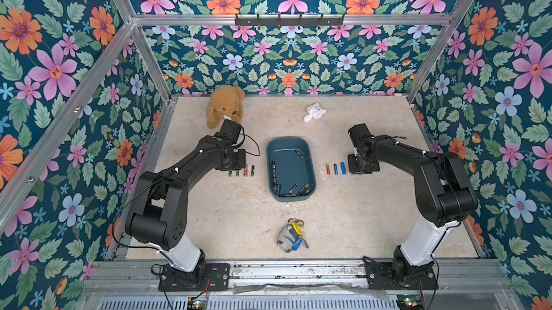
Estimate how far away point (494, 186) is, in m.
0.81
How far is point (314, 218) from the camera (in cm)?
86.4
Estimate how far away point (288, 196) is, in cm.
90.3
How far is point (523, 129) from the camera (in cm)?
71.0
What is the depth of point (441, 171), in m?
0.55
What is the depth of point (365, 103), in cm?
122.8
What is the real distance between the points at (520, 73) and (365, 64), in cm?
52.1
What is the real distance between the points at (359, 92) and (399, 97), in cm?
18.9
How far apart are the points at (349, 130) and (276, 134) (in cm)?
34.6
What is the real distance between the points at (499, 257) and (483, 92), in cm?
51.8
